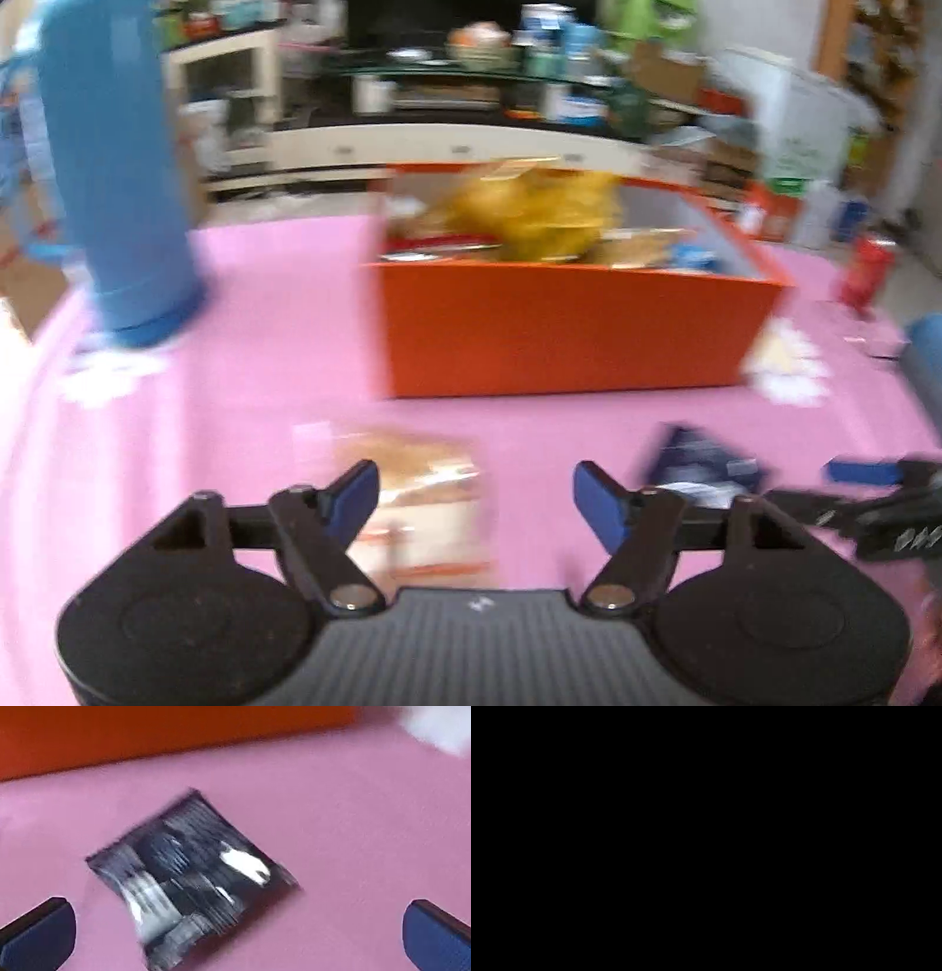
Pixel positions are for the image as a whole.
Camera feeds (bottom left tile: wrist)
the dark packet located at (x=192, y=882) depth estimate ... 202 mm
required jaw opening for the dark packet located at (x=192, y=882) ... 58 mm
